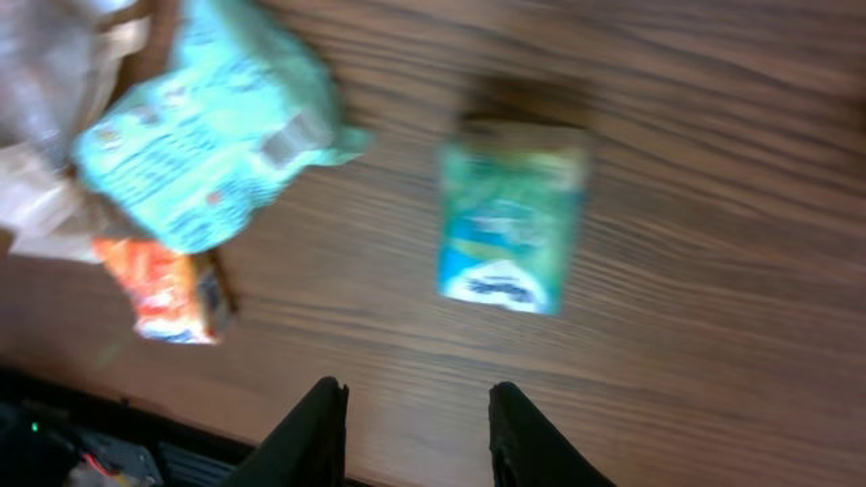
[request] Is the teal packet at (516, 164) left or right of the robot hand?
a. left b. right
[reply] b
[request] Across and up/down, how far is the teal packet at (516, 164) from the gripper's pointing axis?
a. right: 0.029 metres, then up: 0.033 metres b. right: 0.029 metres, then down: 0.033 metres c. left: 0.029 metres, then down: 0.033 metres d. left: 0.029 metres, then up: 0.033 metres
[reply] a
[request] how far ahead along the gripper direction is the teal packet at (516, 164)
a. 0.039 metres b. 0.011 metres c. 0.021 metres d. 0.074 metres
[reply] d
